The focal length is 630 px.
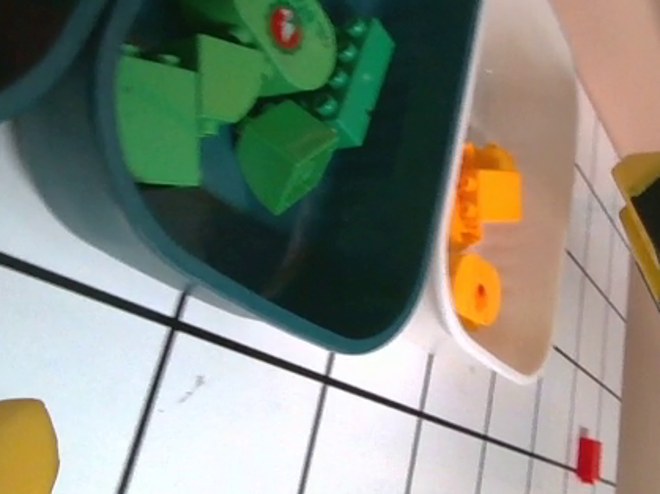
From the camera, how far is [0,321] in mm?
192

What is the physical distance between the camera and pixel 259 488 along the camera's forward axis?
0.913ft

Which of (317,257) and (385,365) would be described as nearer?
(317,257)

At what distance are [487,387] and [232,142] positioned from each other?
0.974 ft

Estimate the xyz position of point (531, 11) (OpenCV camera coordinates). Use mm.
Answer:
(134, -156, 399)

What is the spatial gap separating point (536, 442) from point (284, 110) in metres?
0.410

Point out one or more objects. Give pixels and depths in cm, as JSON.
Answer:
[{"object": "small red brick", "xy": [588, 457], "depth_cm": 63.2}]

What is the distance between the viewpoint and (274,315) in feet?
0.623

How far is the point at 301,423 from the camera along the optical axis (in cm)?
30.0

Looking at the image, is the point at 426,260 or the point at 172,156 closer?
the point at 172,156

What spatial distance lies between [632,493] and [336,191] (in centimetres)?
68.3

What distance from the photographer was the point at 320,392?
31.2cm

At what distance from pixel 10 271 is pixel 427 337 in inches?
8.20

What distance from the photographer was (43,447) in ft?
0.312

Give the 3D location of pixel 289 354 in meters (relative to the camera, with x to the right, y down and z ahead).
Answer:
(-0.019, 0.049, 0.293)

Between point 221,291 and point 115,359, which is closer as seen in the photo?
point 221,291

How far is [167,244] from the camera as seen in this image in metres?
0.159

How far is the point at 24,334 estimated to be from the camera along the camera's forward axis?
197 mm
